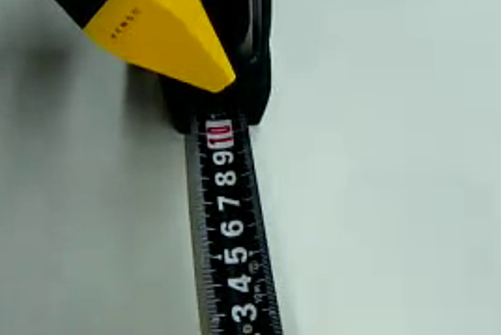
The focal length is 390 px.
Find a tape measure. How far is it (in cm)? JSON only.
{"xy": [243, 330], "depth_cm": 11.0}
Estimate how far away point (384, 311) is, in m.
0.134
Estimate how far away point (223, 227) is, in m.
0.127
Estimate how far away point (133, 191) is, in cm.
15.3
